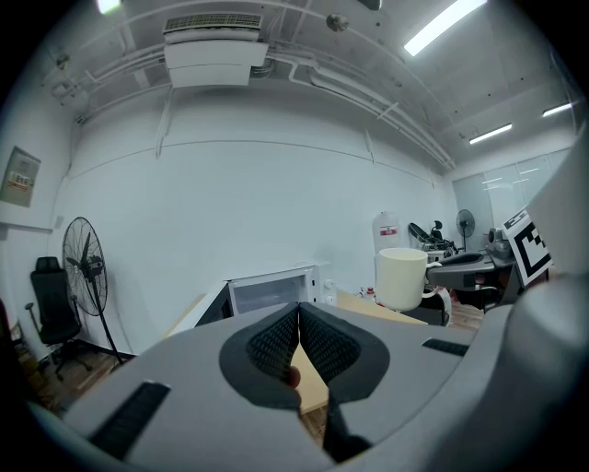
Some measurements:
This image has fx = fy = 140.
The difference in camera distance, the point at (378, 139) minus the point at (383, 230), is 1.4 ft.
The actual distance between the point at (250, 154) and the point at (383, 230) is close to 5.2 ft.
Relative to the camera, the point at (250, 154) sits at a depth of 3.7 ft.
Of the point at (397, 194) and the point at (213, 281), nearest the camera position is the point at (213, 281).
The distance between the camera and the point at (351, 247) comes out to 4.7 ft.
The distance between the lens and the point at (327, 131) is 4.8 ft.
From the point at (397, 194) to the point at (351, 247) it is 4.4 ft.
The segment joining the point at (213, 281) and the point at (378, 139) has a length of 9.7 ft.
